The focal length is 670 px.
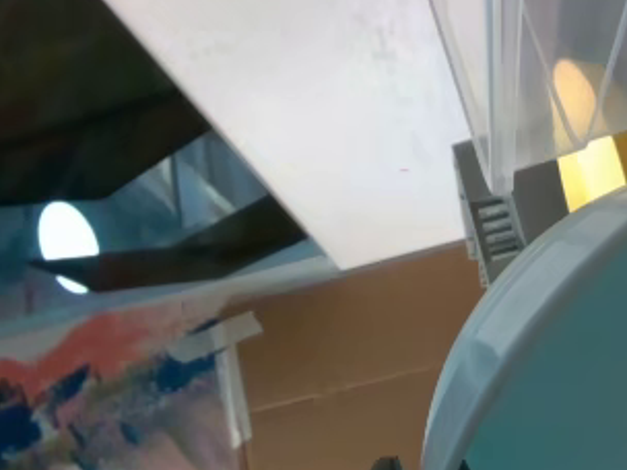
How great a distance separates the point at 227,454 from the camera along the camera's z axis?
4.131 feet

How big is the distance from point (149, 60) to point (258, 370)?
0.720m

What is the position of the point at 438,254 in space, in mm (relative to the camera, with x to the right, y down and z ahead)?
(242, 38, 1266)

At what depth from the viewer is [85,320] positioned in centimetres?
144.9

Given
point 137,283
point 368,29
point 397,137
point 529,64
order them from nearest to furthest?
1. point 529,64
2. point 368,29
3. point 397,137
4. point 137,283

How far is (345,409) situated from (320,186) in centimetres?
46.2

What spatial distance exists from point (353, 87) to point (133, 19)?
244 millimetres

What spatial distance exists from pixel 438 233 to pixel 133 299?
64.4 cm

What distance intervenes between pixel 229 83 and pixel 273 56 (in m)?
0.060

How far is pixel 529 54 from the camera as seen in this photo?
16.8 cm

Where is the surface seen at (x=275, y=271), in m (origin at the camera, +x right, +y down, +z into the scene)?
(-0.070, 0.073, 1.352)

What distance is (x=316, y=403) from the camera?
4.072 ft

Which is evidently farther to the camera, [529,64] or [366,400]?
[366,400]

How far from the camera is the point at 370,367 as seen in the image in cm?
123.1

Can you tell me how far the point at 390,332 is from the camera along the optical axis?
1241mm

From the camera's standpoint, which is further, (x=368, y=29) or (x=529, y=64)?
(x=368, y=29)

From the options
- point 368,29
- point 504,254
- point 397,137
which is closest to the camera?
point 504,254

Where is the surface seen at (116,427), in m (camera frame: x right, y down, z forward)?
(-0.377, 0.377, 1.346)

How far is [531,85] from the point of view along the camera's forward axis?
0.179 metres

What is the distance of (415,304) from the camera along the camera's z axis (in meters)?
1.245

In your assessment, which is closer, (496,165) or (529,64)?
(529,64)

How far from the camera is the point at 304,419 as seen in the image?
1.237 metres

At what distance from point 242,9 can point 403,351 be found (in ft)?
2.511
